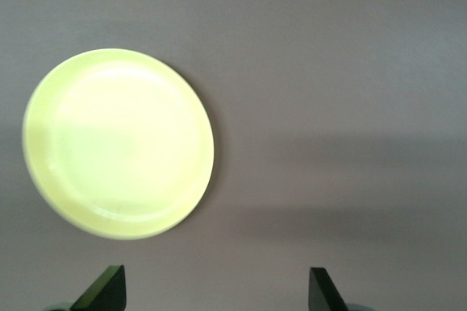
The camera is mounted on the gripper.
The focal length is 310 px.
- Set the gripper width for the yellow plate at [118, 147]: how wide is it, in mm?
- 187mm
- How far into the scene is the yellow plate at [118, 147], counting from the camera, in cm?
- 31.1cm
